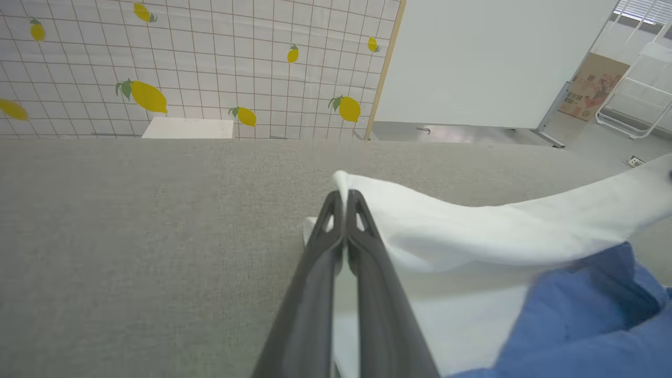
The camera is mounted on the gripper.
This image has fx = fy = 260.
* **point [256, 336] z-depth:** 16.0cm
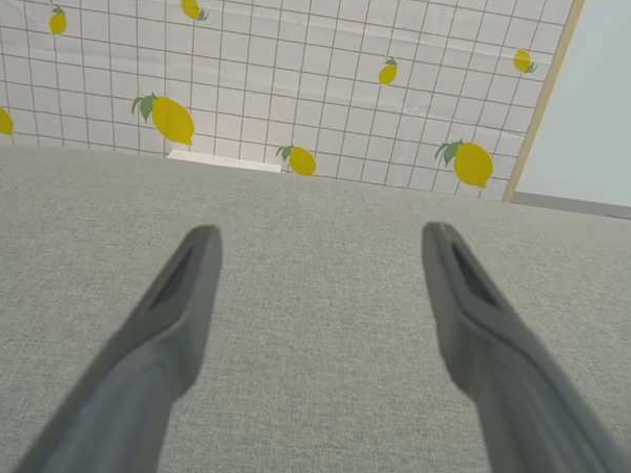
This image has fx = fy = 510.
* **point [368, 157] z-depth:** 101.7cm
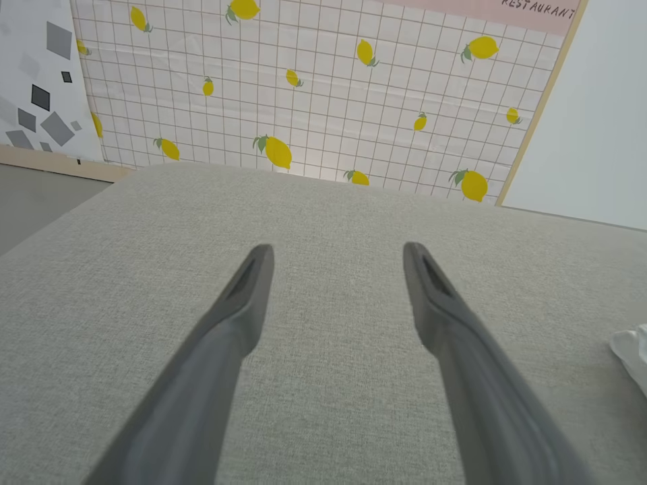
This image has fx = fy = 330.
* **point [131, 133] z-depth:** 101.5cm
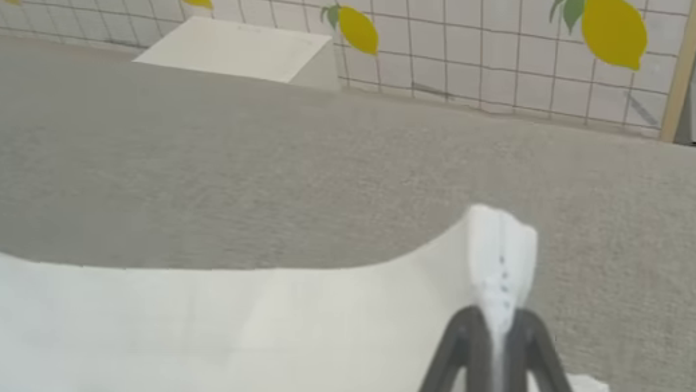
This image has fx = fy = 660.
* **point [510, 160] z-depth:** 31.8cm
